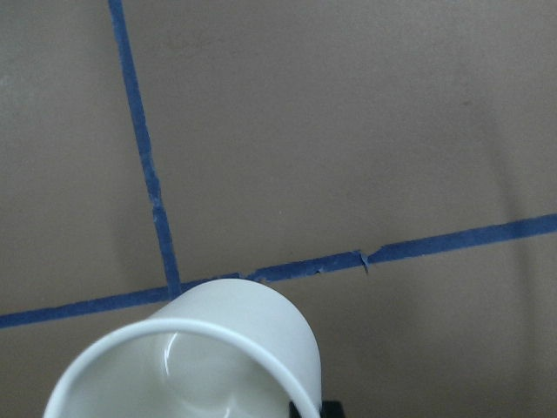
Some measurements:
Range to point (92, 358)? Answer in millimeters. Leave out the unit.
147
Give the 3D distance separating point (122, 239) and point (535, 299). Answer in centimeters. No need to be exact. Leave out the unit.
26
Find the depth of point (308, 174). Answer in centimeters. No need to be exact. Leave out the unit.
25
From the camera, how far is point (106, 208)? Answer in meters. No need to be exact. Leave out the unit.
0.28
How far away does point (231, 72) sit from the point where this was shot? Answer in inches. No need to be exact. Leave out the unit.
10
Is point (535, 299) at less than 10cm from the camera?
no
